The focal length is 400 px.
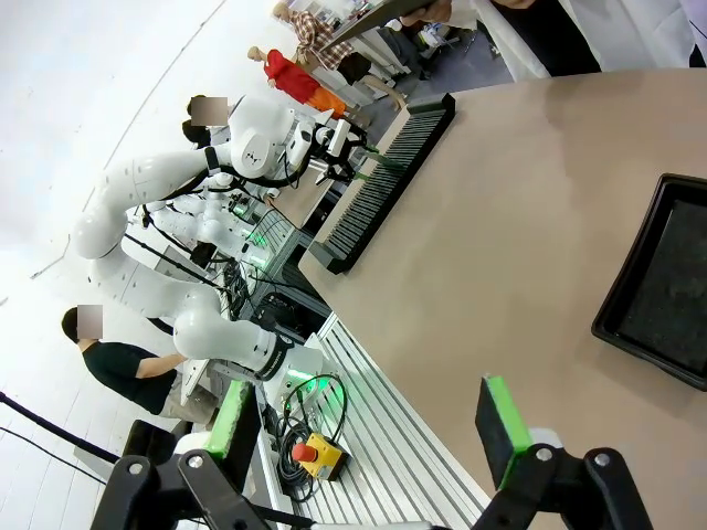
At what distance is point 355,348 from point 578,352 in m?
0.669

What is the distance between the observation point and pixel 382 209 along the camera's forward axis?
0.845m

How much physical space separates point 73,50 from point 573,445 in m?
5.572

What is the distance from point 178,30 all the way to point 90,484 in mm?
4782

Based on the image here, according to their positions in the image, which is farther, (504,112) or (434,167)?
(434,167)

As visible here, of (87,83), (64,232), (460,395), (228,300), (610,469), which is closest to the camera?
(610,469)

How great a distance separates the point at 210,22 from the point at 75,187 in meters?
2.667

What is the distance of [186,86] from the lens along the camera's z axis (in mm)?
4217

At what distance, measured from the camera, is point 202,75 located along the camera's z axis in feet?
13.921

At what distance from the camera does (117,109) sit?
13.053 ft

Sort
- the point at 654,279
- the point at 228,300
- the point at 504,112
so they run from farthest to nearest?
the point at 228,300 → the point at 504,112 → the point at 654,279

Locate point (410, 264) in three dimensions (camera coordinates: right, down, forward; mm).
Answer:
(97, -14, 688)

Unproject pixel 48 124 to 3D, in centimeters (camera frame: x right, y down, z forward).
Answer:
(-381.3, -184.6, 363.2)

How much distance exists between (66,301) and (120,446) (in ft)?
6.737

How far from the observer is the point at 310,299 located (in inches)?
85.33

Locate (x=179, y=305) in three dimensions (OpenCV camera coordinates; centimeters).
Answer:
(-43.3, 8.1, 91.5)

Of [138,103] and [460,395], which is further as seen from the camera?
[138,103]

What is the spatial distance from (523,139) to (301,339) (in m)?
2.032

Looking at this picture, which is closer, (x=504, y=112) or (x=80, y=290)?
(x=504, y=112)

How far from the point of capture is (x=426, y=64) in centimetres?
373.1

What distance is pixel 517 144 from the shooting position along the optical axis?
23.68 inches

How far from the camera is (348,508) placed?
0.692 meters

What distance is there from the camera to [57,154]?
3.839 meters
